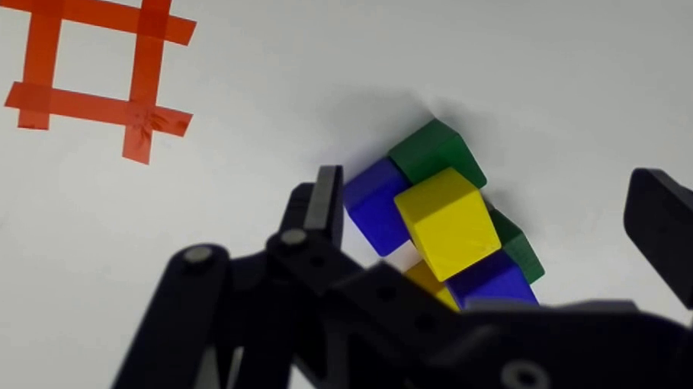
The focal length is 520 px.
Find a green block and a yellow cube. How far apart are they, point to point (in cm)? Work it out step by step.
Green block: pixel (434, 150), depth ~ 38.0 cm
Yellow cube: pixel (441, 205), depth ~ 33.8 cm
Gap in the image plane ~ 3.4 cm
Depth gap = 38.0 - 33.8 = 4.2 cm
Total distance = sqrt(gap in the image plane**2 + depth gap**2) = sqrt(3.4**2 + 4.2**2) = 5.4 cm
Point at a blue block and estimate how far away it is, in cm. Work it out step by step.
Position in the image: (373, 188)
Edge pixels: (360, 174), (408, 238)
Size in the image = sqrt((408 - 360)**2 + (238 - 174)**2) = 80 px
Real size ~ 6.1 cm
Depth = focal length * real size / size in the image = 520 * 6.1 / 80 = 39.6 cm
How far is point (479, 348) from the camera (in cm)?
7.5
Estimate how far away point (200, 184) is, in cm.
39.8
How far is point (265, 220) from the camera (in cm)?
41.6
